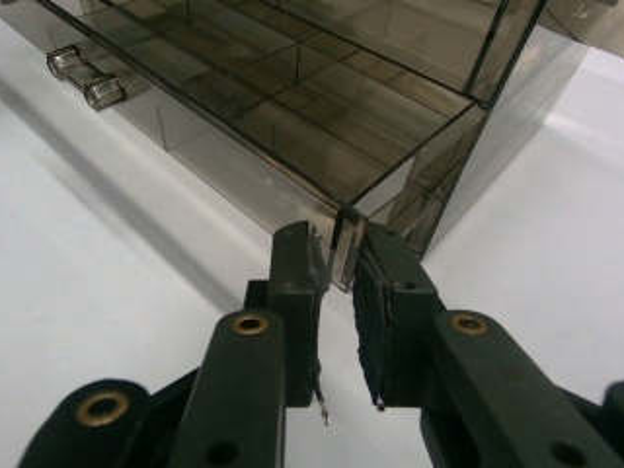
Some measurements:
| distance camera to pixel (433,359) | 6.8cm. |
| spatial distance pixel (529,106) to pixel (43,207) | 19.9cm. |
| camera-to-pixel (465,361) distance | 6.1cm. |
